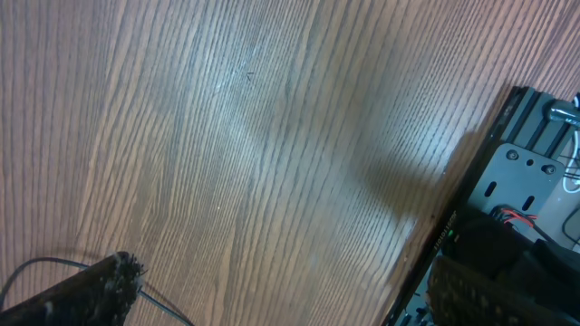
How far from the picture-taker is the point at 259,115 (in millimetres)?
290

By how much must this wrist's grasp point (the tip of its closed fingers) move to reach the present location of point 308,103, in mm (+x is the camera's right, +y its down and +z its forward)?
(21, -91, 191)

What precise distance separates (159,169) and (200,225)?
0.074 metres

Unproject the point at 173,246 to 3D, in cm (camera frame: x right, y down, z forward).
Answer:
(-12.8, 9.6, 33.1)

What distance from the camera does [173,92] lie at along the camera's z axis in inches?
11.26

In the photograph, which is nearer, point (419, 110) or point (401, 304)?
point (419, 110)

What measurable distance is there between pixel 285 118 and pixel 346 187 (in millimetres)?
96

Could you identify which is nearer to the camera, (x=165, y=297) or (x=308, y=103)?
(x=308, y=103)

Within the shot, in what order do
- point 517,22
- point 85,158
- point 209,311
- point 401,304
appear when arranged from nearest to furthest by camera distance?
1. point 517,22
2. point 85,158
3. point 401,304
4. point 209,311

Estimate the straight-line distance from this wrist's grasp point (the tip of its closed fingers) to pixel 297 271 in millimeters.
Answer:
257

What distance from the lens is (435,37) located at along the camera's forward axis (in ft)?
0.875

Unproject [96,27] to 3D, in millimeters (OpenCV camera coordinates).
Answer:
(-178, -125, 272)

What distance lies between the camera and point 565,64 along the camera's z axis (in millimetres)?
269

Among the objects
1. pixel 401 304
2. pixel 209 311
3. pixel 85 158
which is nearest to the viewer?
pixel 85 158

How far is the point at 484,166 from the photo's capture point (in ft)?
0.918

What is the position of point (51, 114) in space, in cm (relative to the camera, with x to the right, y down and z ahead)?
(-23.9, -4.8, 29.4)

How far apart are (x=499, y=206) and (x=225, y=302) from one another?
1.021ft

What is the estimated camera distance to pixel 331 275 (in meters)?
0.336

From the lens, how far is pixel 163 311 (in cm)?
35.4

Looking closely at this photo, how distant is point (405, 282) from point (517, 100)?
0.702 ft

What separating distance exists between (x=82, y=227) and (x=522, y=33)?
0.486 metres

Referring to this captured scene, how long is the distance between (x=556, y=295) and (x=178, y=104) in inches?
12.73

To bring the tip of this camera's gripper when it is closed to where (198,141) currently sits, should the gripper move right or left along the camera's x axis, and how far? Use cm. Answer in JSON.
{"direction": "left", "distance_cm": 8.9}

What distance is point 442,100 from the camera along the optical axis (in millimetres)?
281

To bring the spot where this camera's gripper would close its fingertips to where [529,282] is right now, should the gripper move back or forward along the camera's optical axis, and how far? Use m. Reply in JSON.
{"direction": "forward", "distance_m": 0.083}

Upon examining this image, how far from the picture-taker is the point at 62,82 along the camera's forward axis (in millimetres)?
286

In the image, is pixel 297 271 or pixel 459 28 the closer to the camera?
pixel 459 28
